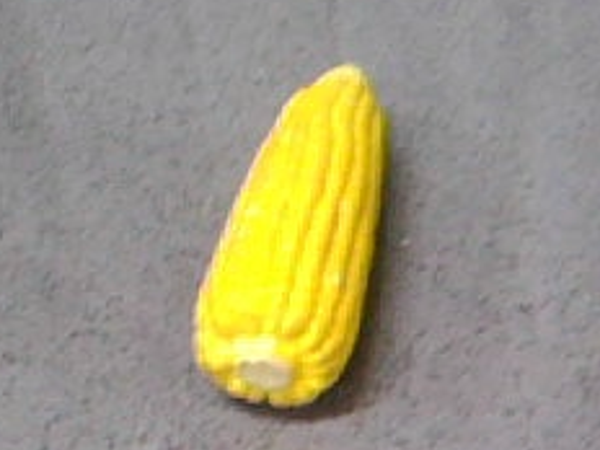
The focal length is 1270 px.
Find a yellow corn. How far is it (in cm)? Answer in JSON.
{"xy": [283, 288], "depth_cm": 38.4}
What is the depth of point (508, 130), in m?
0.527
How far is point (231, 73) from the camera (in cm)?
56.2
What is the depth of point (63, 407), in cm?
41.0
